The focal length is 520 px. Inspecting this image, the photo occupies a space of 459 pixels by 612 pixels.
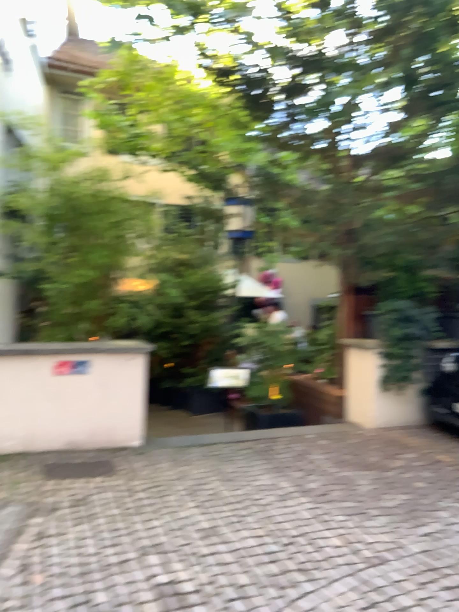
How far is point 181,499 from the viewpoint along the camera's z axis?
11.5 ft

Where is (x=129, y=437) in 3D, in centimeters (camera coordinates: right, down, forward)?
(-89, 123, 459)

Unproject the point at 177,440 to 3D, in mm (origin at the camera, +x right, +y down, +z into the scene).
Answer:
(-478, 1301, 4770)

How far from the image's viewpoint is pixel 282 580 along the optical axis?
2.62 meters

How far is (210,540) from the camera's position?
9.72 feet

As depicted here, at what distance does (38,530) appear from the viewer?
2.92 meters

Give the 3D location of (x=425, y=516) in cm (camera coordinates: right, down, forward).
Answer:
(134, 147, 350)

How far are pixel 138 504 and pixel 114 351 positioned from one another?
1540 mm

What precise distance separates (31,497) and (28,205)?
2584 millimetres

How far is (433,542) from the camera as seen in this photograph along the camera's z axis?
313 cm

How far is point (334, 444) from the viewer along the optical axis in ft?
16.1

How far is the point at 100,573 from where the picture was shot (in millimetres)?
2543

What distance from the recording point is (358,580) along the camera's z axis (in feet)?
8.73

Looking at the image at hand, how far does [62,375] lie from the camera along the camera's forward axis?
4.37 meters

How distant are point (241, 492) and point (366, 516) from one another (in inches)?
34.0
